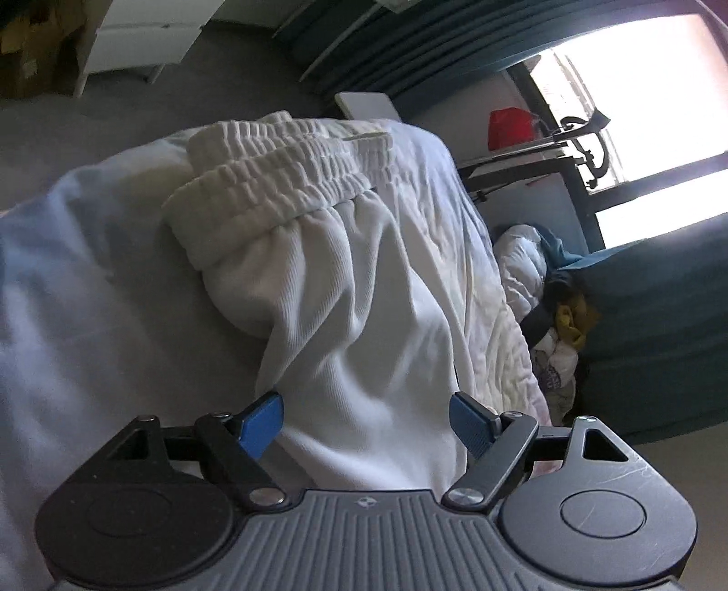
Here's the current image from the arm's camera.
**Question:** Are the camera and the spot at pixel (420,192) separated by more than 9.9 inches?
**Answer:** Yes

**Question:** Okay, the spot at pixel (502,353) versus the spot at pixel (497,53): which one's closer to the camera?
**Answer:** The spot at pixel (502,353)

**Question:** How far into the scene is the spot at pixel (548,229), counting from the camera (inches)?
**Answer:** 53.7 inches

